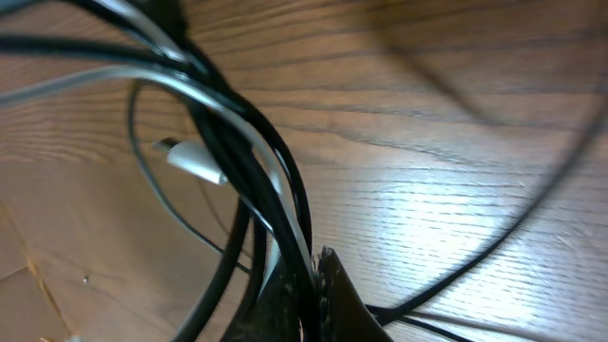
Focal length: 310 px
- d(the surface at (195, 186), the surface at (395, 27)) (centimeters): 20.3
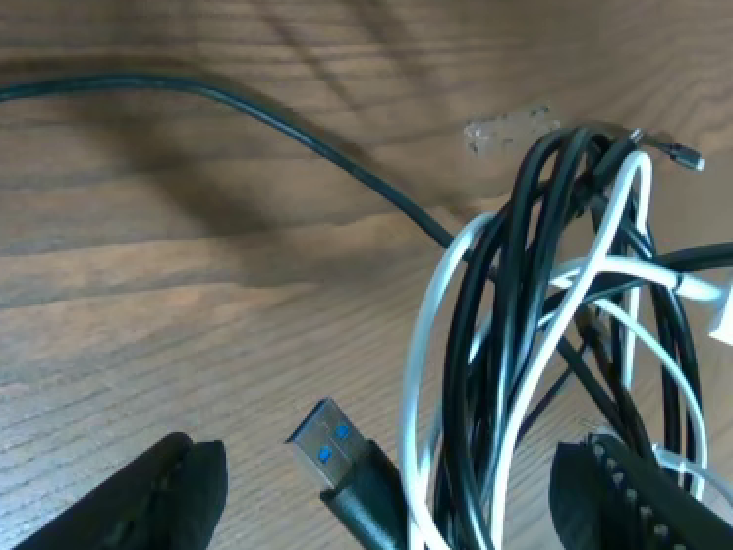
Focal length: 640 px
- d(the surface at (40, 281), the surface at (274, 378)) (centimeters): 8.5
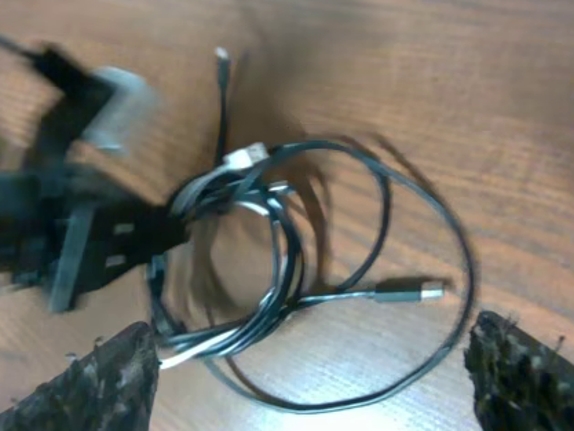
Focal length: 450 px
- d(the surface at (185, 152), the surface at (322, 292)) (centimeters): 18.0
